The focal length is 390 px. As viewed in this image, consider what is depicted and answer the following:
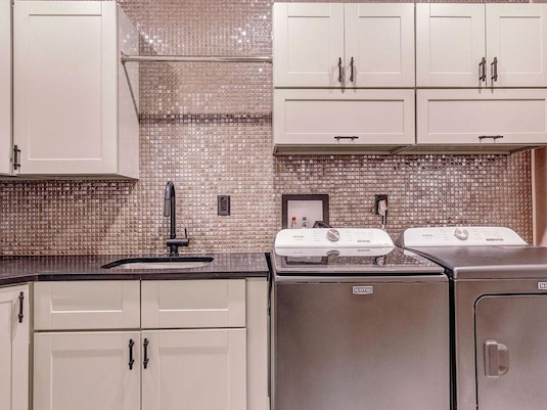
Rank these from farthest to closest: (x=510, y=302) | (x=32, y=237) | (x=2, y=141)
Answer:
(x=32, y=237)
(x=2, y=141)
(x=510, y=302)

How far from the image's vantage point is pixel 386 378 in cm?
147

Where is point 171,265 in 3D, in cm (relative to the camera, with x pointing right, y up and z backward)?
(-55, -32, -208)

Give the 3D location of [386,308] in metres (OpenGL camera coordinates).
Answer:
(0.42, -0.38, -1.47)

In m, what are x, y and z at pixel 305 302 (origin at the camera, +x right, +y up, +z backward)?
(0.12, -0.36, -1.46)

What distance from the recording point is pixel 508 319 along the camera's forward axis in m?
1.48

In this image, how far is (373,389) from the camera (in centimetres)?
147

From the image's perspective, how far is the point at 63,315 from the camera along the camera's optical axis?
156 cm

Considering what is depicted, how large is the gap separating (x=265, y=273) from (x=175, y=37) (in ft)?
4.81

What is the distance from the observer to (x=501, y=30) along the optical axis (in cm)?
194

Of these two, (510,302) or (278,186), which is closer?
(510,302)

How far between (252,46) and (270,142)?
56 centimetres

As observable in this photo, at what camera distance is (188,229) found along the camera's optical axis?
220 cm

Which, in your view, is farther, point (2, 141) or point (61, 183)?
point (61, 183)

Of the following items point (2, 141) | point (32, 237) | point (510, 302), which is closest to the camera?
point (510, 302)

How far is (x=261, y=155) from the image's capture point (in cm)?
223

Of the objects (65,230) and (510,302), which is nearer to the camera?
(510,302)

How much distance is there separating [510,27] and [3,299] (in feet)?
8.40

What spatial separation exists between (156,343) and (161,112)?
1255mm

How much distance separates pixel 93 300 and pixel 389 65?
170cm

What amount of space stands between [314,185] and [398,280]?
0.90m

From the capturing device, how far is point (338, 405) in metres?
1.46

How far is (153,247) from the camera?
2.19 m
